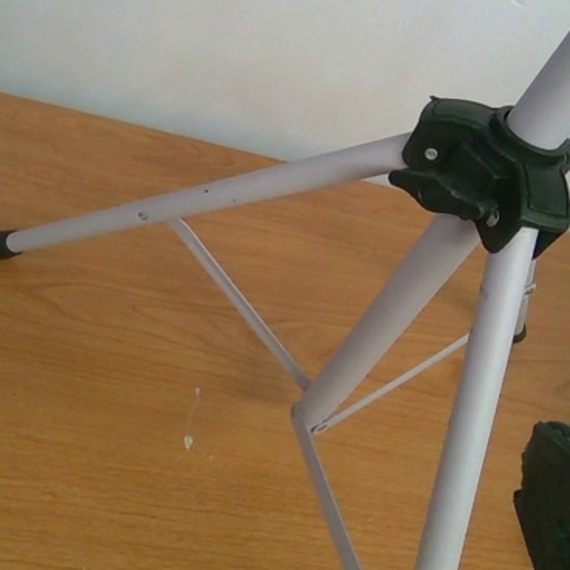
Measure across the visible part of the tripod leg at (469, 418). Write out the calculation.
True size ≈ 1.2 cm
Edge pixels: (452, 414), (491, 423)
Size in pixels = √((491 − 452)² + (423 − 414)²) = 40 px
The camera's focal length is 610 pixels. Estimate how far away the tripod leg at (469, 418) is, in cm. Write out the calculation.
Distance = focal length × true size / size in pixels = 610 × 1.2 / 40 = 18.3 cm
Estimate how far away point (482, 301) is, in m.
0.20
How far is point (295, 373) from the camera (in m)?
0.34
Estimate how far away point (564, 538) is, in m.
0.08
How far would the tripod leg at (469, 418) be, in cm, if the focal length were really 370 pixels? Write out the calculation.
Distance = focal length × true size / size in pixels = 370 × 1.2 / 40 = 11.1 cm
